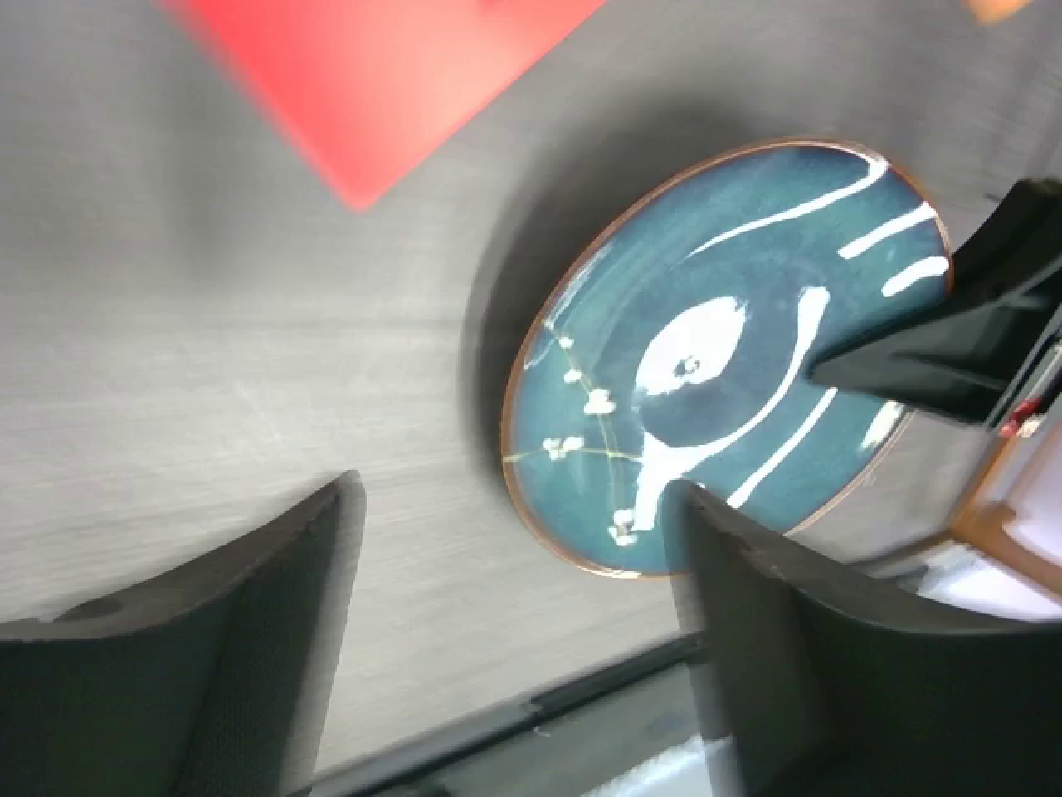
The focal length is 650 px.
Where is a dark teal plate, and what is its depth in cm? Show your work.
Location: (669, 349)
Edge pixels: (555, 548), (895, 172)
Apparent span = √((895 - 555)² + (548 - 172)²) = 507 px
Physical span ≈ 21.2 cm
Distance = focal length · physical span / apparent span = 650 · 21.2 / 507 = 27.2 cm
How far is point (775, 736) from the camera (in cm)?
8.5
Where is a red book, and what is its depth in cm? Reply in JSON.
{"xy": [370, 82], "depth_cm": 19.1}
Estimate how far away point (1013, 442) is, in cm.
67.5
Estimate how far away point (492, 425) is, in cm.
28.0
